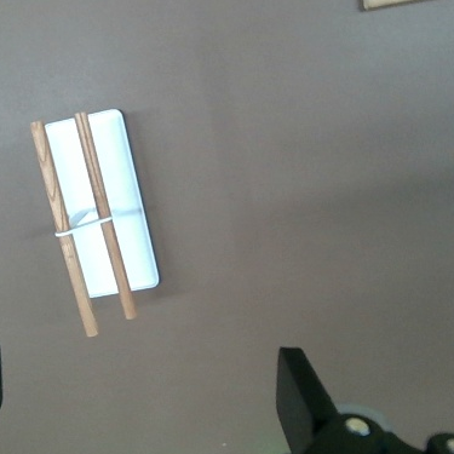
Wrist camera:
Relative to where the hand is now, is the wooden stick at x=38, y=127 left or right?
Left.

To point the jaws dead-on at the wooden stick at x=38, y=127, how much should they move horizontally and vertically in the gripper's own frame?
Left 12.6 cm; up 10.5 cm.

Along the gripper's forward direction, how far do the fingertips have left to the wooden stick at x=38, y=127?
Approximately 32.8 cm.

